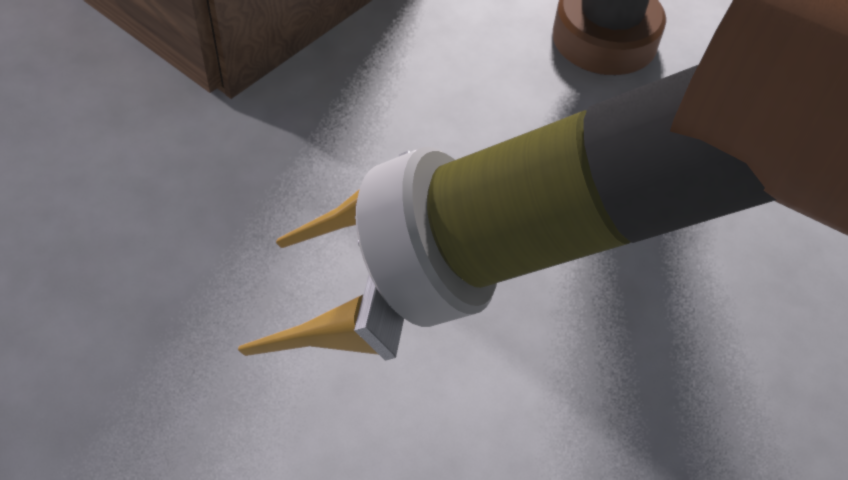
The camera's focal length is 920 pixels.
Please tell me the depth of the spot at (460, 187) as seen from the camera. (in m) 0.331 m.
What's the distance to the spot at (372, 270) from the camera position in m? 0.339 m.
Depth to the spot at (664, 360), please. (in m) 0.587 m.
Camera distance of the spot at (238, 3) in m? 0.647 m.
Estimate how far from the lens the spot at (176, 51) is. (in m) 0.688 m.
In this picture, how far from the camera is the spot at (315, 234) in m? 0.418 m.
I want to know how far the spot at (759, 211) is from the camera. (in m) 0.663 m.
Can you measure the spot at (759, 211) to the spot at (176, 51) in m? 0.446 m.
